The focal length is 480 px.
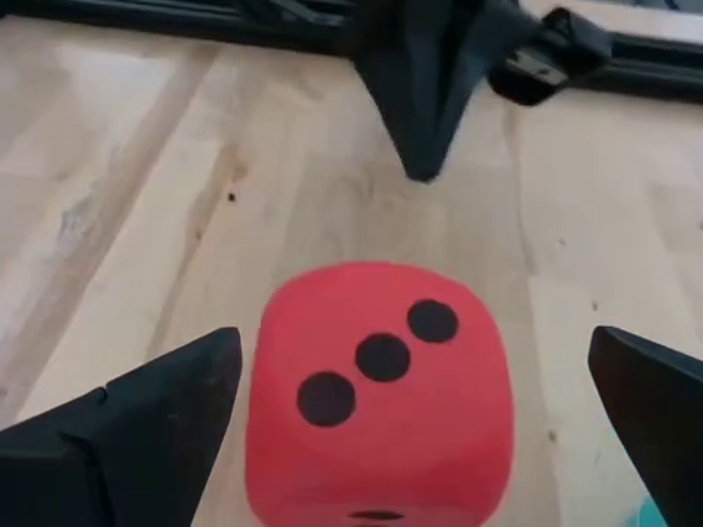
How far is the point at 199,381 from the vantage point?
8.7 centimetres

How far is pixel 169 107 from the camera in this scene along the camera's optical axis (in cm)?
34.1

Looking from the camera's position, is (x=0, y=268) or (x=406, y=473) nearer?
(x=406, y=473)

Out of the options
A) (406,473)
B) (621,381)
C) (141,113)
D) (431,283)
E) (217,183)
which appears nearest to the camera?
(621,381)

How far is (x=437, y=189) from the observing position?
0.308 metres

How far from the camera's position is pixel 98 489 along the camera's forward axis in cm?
6.1

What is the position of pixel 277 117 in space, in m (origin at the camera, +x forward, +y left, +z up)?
(0.343, 0.053, 0.104)

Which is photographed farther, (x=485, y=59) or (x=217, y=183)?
(x=217, y=183)

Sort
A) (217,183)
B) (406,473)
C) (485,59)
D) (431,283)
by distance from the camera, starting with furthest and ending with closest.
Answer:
(217,183), (485,59), (431,283), (406,473)

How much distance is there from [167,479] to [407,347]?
0.084 metres

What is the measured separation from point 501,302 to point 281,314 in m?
0.148

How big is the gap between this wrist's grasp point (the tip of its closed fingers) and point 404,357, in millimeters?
37

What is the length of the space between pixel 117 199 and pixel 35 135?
8.6cm

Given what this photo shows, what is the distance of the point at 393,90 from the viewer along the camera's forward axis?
20.0 cm

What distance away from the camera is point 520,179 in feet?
1.052

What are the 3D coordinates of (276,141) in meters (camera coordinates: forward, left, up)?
(0.327, 0.051, 0.084)

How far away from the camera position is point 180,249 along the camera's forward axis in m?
0.266

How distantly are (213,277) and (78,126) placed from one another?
16.2 cm

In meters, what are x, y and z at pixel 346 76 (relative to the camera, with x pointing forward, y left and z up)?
(0.381, 0.004, 0.149)

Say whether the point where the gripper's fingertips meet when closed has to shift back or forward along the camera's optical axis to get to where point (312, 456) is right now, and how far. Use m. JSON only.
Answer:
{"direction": "forward", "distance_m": 0.019}

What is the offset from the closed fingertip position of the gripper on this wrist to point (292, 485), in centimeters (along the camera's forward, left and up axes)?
(2.1, 3.1, -4.1)

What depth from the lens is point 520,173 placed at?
324 millimetres

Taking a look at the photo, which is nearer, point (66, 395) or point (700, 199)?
point (66, 395)

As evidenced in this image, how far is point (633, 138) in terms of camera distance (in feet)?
1.172

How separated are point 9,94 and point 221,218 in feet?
0.645

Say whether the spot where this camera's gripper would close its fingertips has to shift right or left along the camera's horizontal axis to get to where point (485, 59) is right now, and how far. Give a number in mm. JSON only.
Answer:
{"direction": "right", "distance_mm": 43}

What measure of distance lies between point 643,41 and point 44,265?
497 millimetres
